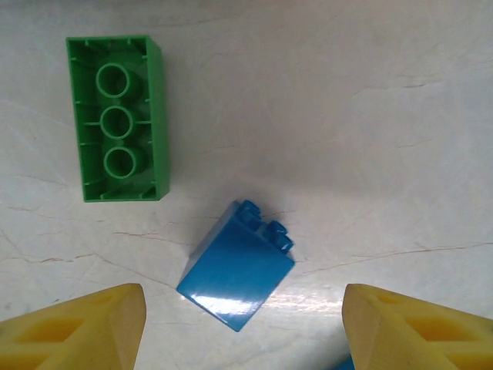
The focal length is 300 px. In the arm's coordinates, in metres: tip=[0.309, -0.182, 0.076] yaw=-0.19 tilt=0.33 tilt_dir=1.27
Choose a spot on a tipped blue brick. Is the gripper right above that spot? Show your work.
Tipped blue brick: pixel (235, 273)
Spot straight below the gripper: (241, 267)
Offset right in the image ≈ -0.003 m
Offset up in the image ≈ -0.003 m
Image right, in the arm's axes = (cos(yaw), sin(yaw)) = (cos(-0.19), sin(-0.19)) = (0.982, -0.189)
Image up, in the arm's axes = (-sin(yaw), cos(yaw)) = (0.189, 0.982)
Move = offset right × image right + offset up × image up = -0.003 × (0.982, -0.189) + (-0.003) × (0.189, 0.982) = (-0.004, -0.002) m
Target = tip + move = (0.309, -0.182) + (-0.004, -0.002) = (0.305, -0.184) m
Length of the move = √((-0.004)² + (-0.002)²) = 0.004 m
Lined up (within 0.02 m)? 0.004 < 0.02, so yes
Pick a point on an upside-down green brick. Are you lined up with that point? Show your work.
Upside-down green brick: pixel (118, 119)
Spot straight below the gripper: (241, 267)
Offset right in the image ≈ -0.050 m
Offset up in the image ≈ 0.059 m
Image right, in the arm's axes = (cos(yaw), sin(yaw)) = (cos(-0.19), sin(-0.19)) = (0.982, -0.189)
Image up, in the arm's axes = (-sin(yaw), cos(yaw)) = (0.189, 0.982)
Move = offset right × image right + offset up × image up = -0.050 × (0.982, -0.189) + 0.059 × (0.189, 0.982) = (-0.038, 0.067) m
Target = tip + move = (0.309, -0.182) + (-0.038, 0.067) = (0.271, -0.115) m
Length of the move = √((-0.038)² + 0.067²) = 0.077 m
Lined up (within 0.02 m)? 0.077 ≥ 0.02, so no
